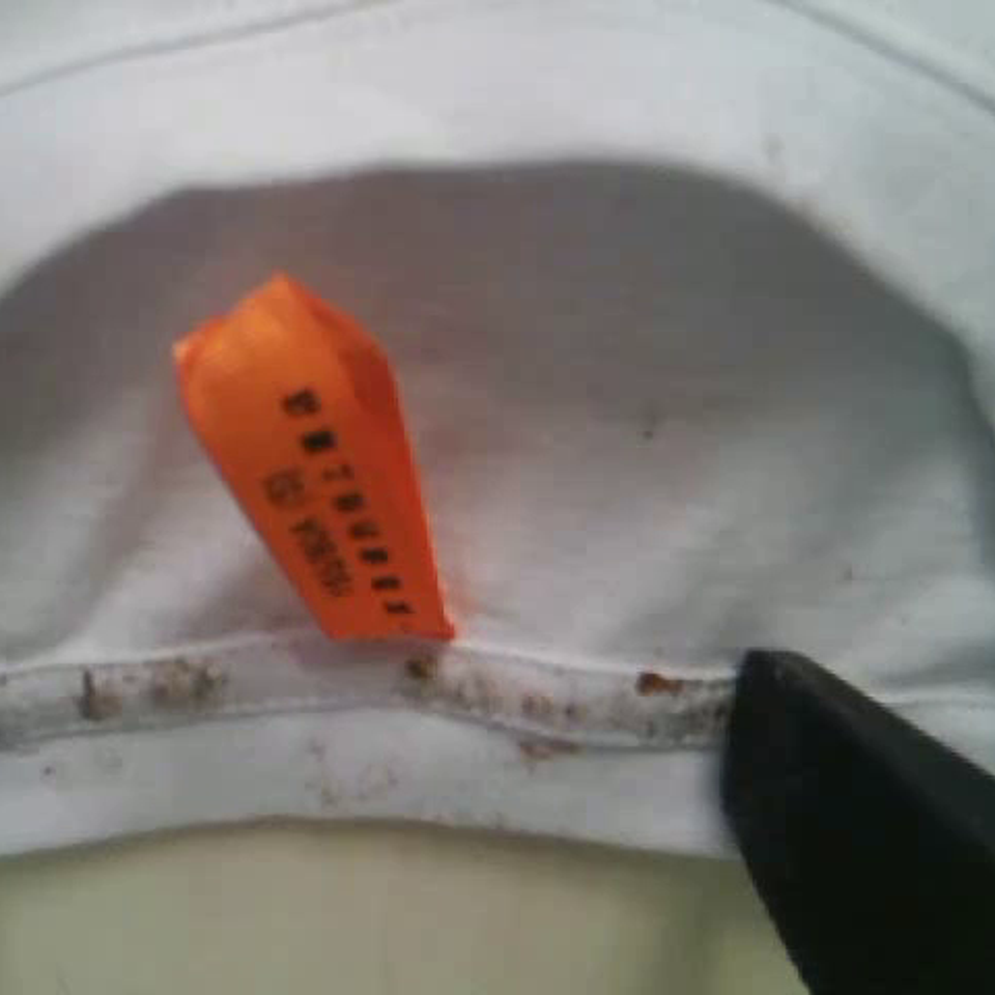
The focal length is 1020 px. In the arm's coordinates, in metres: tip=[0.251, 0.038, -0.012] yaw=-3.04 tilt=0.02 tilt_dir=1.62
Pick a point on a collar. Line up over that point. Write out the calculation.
Collar: at (355, 695)
Spot straight below the gripper: (364, 723)
Gap right in the image ≈ -0.002 m
Gap up in the image ≈ 0.003 m
Image right, in the arm's axes = (cos(yaw), sin(yaw)) = (cos(-3.04), sin(-3.04)) = (-0.995, -0.101)
Image up, in the arm's axes = (-sin(yaw), cos(yaw)) = (0.101, -0.995)
Move = gap right × image right + gap up × image up = -0.002 × (-0.995, -0.101) + 0.003 × (0.101, -0.995) = (0.002, -0.003) m
New position = tip + move = (0.251, 0.038) + (0.002, -0.003) = (0.253, 0.035) m
Length of the move = √(0.002² + (-0.003)²) = 0.004 m
Lined up before moving (within 0.02 m)? 0.004 < 0.02, so yes
